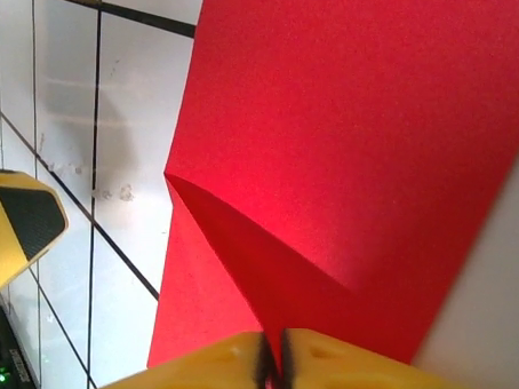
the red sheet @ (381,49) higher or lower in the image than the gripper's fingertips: higher
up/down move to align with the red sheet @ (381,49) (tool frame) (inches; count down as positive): -2.2
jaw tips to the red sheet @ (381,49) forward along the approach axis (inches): 0.9
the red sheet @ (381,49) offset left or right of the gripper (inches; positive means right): 0.8
